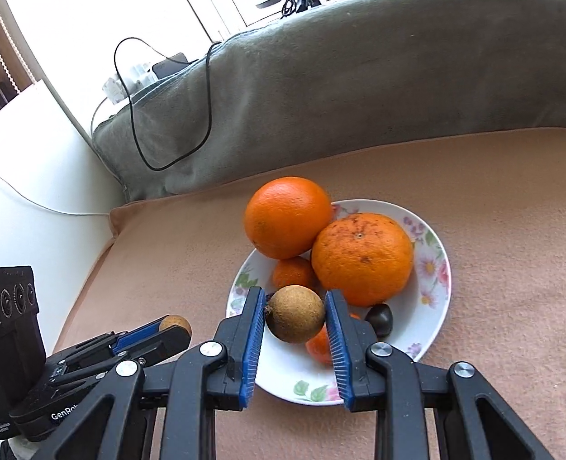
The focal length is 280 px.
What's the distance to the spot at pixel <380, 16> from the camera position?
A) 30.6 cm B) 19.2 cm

B) 19.2 cm

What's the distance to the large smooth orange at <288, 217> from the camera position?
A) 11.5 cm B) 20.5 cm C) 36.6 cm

B) 20.5 cm

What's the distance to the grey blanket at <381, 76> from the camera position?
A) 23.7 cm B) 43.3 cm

A) 23.7 cm

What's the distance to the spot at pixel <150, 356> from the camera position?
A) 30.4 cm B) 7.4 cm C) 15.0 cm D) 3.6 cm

C) 15.0 cm

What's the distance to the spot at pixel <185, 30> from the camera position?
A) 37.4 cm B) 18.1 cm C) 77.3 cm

C) 77.3 cm

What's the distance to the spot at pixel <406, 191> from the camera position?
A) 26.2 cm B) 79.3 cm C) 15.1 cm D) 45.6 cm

A) 26.2 cm

